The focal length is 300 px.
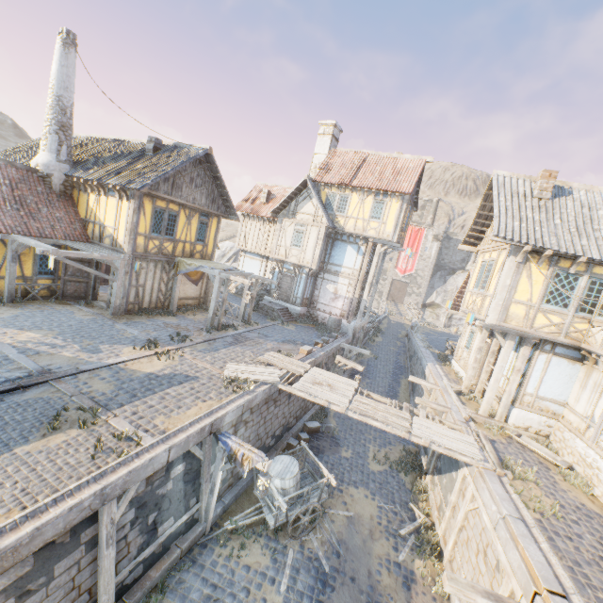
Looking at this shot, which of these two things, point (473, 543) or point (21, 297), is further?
point (21, 297)

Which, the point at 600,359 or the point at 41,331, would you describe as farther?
the point at 41,331

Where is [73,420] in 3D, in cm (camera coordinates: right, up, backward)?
(-529, -276, -698)

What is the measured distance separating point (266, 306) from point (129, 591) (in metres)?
16.1

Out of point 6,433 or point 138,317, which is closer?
point 6,433

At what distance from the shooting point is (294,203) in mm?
22141

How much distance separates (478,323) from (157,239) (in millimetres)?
15075

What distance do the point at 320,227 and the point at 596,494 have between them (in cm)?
1778

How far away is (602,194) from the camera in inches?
459

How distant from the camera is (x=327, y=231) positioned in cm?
2100

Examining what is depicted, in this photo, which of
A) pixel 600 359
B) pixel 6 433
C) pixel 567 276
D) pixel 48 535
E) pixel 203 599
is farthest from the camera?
pixel 567 276

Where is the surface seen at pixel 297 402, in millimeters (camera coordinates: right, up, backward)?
(-197, -4708, -14016)

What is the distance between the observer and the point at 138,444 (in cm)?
669

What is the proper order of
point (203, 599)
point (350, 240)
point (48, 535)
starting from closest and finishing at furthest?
point (48, 535) → point (203, 599) → point (350, 240)

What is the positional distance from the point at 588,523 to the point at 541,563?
10.3 ft

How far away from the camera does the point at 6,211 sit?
12.4m

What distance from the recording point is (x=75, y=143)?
18.0 m

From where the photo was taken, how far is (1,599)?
4.43 metres

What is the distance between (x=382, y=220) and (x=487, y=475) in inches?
596

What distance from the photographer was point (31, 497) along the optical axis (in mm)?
5039

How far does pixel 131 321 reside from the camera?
1398cm

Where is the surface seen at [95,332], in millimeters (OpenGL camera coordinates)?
(-8156, -1213, -11945)

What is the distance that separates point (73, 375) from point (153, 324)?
18.7 feet
